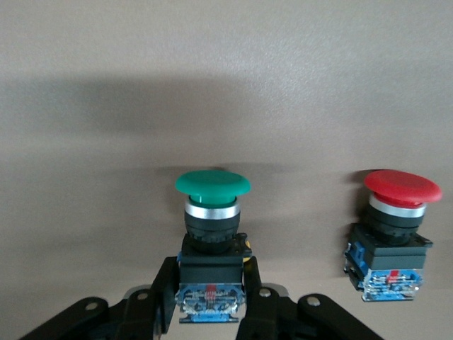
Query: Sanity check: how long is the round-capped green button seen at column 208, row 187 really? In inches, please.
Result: 1.5 in
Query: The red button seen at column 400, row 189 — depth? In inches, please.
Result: 5.7 in
